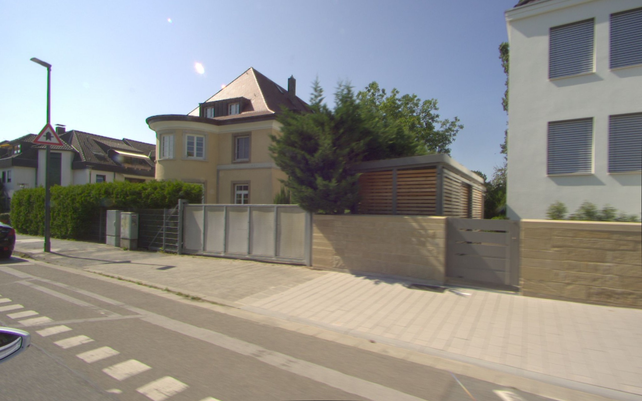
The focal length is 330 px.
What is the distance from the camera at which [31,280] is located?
6.86m

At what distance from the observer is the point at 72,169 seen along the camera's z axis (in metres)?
36.9

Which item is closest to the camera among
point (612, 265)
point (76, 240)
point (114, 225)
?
point (612, 265)

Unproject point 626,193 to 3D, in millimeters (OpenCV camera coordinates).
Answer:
(8880, -375, 9560)

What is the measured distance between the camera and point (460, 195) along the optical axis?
900cm

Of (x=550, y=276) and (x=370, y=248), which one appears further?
(x=370, y=248)

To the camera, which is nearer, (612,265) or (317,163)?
(612,265)

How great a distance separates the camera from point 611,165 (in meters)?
9.80

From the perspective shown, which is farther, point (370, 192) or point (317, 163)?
point (370, 192)

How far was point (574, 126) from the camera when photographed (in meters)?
10.3

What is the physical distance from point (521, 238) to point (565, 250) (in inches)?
26.6

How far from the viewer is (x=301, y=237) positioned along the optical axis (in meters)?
8.85

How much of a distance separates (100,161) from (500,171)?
58.1m

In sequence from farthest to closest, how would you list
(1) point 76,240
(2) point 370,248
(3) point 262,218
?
(1) point 76,240
(3) point 262,218
(2) point 370,248

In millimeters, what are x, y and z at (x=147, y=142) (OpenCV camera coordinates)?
(-26161, -9243, 49321)

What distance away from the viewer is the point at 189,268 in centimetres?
850

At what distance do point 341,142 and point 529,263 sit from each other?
4.53 m

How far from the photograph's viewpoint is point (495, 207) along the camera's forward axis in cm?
3126

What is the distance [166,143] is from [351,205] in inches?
735

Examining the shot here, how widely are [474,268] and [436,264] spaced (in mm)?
702

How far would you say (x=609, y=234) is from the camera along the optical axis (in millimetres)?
5260

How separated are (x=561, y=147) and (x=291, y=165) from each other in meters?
8.78

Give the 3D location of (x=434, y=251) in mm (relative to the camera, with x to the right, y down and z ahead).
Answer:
(2307, 889, 6702)
